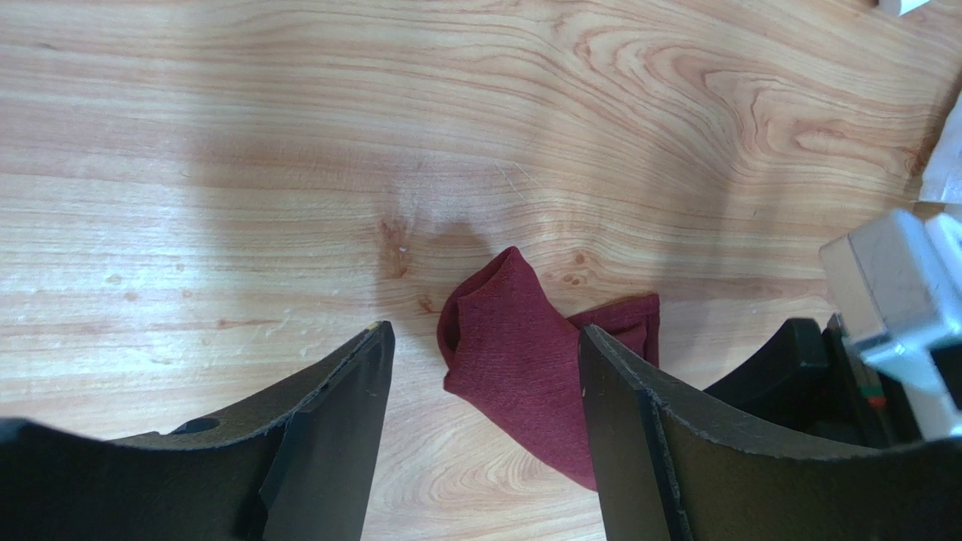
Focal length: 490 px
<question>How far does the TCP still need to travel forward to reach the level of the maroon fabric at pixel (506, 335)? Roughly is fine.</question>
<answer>about 1 inch</answer>
